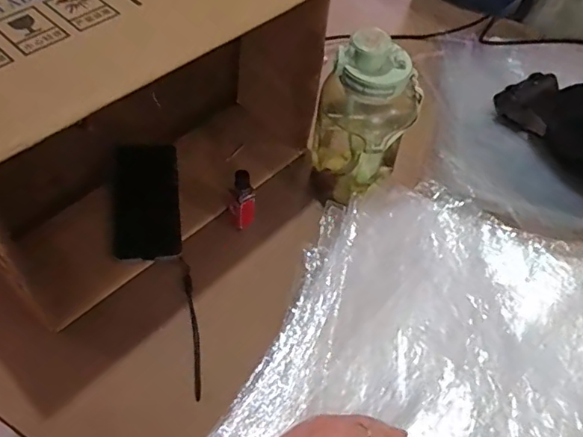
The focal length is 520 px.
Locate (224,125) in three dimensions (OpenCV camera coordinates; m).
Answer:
(-0.087, -0.120, 0.668)

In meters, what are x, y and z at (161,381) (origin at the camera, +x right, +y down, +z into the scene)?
(-0.141, 0.177, 0.552)

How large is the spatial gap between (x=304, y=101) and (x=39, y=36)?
323 mm

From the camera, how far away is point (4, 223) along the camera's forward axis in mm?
595

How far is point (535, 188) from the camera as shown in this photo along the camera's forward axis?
27.10 inches

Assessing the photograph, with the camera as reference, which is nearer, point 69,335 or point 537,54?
point 69,335

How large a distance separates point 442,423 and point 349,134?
0.331 meters

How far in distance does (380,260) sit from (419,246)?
5.2cm

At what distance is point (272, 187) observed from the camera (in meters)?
0.679

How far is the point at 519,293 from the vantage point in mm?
565

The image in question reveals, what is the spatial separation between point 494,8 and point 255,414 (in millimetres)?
826

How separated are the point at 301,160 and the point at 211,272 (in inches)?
8.44

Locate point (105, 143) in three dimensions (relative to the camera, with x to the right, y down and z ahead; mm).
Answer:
(-215, -87, 595)

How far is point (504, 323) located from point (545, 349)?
46 mm

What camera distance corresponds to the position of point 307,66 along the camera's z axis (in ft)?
2.024

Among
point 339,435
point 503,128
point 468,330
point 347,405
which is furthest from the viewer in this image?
point 503,128

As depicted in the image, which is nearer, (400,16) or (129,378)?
(129,378)

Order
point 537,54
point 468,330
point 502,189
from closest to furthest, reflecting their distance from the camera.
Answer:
point 468,330 < point 502,189 < point 537,54

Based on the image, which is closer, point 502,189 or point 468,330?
point 468,330

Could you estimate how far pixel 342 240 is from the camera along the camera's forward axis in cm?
58.5

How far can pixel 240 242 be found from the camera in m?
0.628

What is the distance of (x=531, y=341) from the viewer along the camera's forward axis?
1.765 feet

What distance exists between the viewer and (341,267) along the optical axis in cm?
56.4
